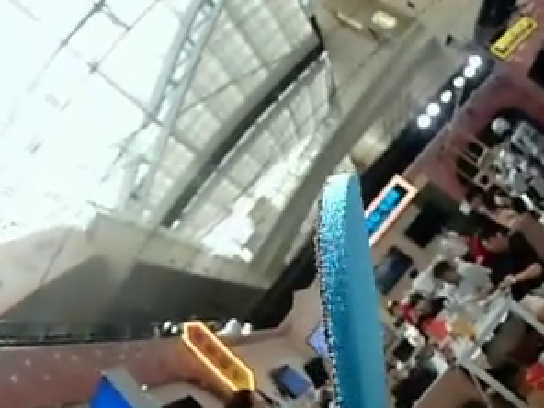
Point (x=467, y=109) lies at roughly nineteen feet from the camera.
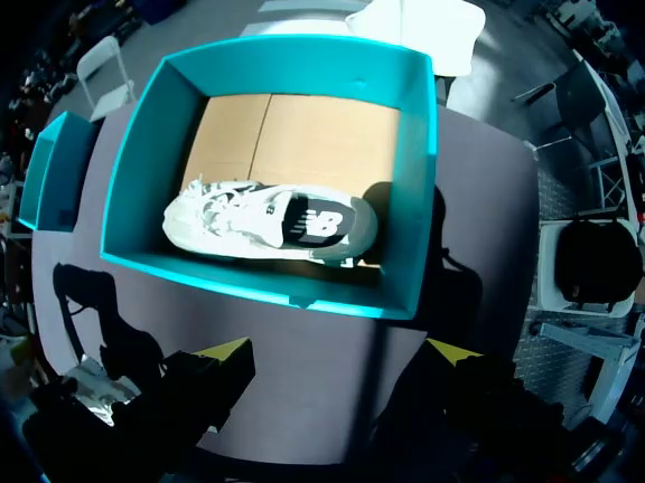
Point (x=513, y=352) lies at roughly one foot from the camera.
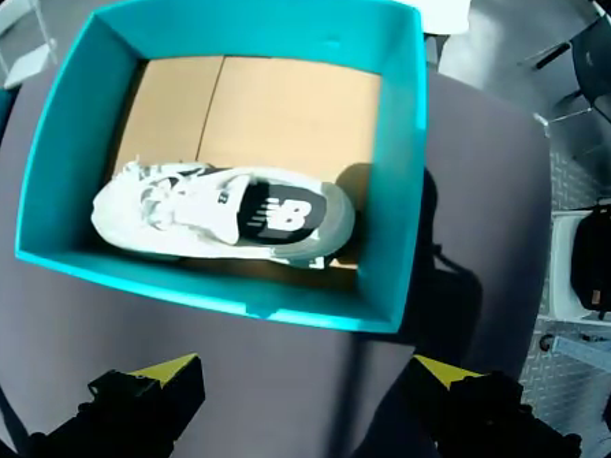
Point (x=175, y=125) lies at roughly one foot from the camera.
